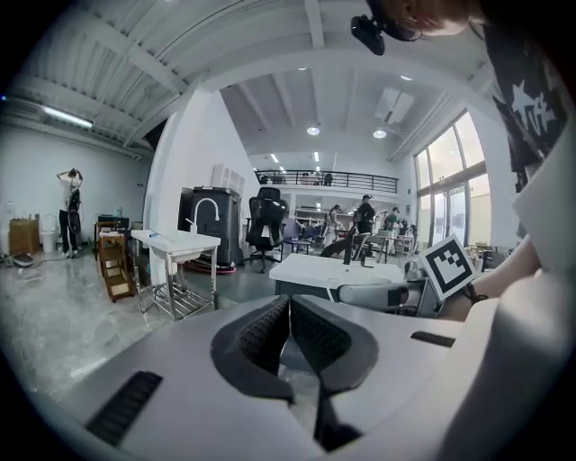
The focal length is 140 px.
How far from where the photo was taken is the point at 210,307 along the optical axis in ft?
3.277

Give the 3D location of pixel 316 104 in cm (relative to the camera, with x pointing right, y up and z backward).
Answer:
(121.2, 536.8, -455.7)

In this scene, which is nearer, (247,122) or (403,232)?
(403,232)

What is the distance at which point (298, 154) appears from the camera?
6821mm

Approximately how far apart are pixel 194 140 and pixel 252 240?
221.6cm

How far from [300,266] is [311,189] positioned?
6.293m

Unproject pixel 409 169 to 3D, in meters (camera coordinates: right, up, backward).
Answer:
(5.285, 2.642, -4.505)

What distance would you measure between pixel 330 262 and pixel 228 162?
11.429 ft

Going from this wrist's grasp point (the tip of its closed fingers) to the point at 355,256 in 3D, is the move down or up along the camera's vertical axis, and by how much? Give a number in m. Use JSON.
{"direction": "down", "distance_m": 0.163}

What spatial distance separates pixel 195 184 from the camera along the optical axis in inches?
89.02

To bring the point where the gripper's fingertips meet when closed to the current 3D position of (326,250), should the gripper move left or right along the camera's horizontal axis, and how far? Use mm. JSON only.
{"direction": "right", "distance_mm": 297}

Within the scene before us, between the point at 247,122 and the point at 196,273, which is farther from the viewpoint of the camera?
the point at 247,122

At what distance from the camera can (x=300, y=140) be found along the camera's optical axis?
6.390 m

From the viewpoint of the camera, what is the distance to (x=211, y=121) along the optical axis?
2.231 m

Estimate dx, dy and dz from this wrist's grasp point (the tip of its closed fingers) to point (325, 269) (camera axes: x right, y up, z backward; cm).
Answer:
(17.0, -13.6, -51.6)

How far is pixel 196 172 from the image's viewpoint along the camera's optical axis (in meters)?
2.225

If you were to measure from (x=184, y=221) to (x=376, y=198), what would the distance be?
710.3 centimetres

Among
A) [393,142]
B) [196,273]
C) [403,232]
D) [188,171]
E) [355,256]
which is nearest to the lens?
[355,256]

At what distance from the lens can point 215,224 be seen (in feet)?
4.803

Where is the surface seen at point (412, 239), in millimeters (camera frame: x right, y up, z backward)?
(4664, -371, -4054)

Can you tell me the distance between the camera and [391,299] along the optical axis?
13.3cm

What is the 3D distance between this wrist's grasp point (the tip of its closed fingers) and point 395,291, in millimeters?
130

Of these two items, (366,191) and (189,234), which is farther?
(366,191)

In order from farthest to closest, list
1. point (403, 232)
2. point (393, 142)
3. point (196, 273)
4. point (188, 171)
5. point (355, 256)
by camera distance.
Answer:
point (393, 142) → point (403, 232) → point (188, 171) → point (196, 273) → point (355, 256)

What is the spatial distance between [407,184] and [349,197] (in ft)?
9.027

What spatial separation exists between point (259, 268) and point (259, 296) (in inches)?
29.38

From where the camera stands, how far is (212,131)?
93.15 inches
